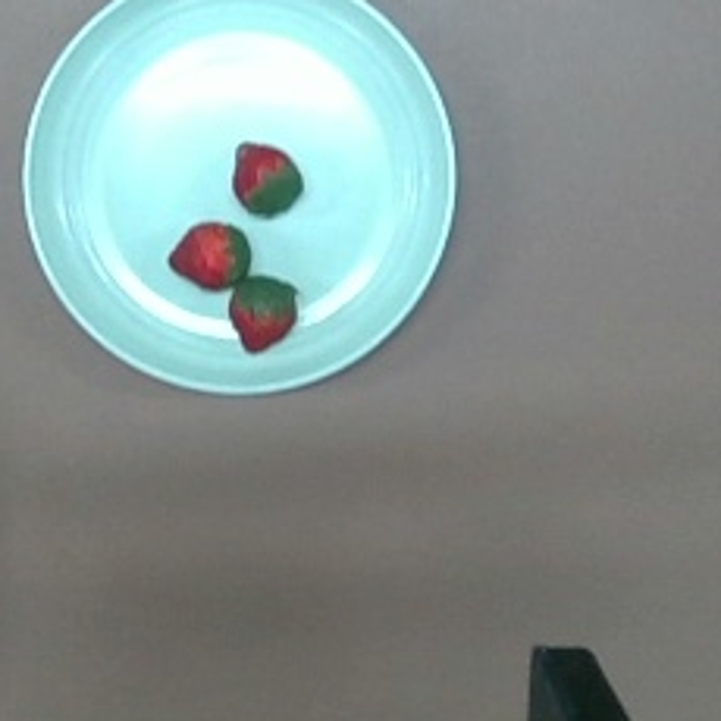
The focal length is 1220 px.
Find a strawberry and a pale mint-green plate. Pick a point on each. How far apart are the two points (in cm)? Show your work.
Strawberry: pixel (264, 302), depth ≈ 55.5 cm
Pale mint-green plate: pixel (217, 57), depth ≈ 57.0 cm
Difference across the image ≈ 11.5 cm
Depth difference = 57.0 − 55.5 = 1.5 cm
Total distance = √(difference across the image² + depth difference²) = √(11.5² + 1.5²) = 11.6 cm
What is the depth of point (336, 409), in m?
0.58
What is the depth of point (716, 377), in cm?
56.6
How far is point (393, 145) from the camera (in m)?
0.56
